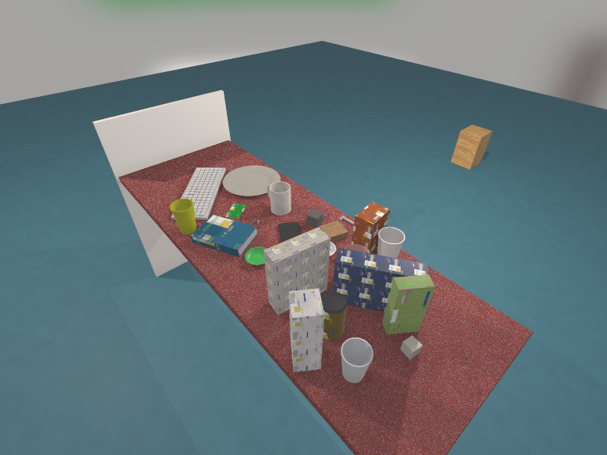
<question>Along the optical axis, what's the offset from the spot at [353, 340] to the spot at [86, 401]? In inches, please. Roughly is fine.</question>
<answer>The gap is 23 inches.</answer>
<question>Along the optical axis, what's the offset from the cup at pixel [185, 216] to the spot at [224, 152]? In inches, please. Roughly is fine.</question>
<answer>The gap is 21 inches.</answer>
<question>Along the optical axis, what's the offset from the box at pixel [370, 277] to the spot at [83, 401]? In inches, please. Roughly is fine.</question>
<answer>The gap is 20 inches.</answer>
<question>Along the optical axis, what's the offset from the spot at [407, 318] to the spot at [378, 227]? In inches, please. Roughly is fine.</question>
<answer>The gap is 6 inches.</answer>
<question>What's the depth of the spot at [225, 403] in this frame? In inches, please. Roughly is fine.</question>
<answer>I'd estimate 54 inches.</answer>
<question>Give an estimate of the distance between the cup at pixel [185, 216] and the box at pixel [370, 277]. In inches, please. Roughly is fine.</question>
<answer>It comes to 25 inches.</answer>
<question>Could you work out the distance between the spot at [224, 152] and the spot at [407, 318]? In inches, please. Roughly is fine.</question>
<answer>~46 inches</answer>
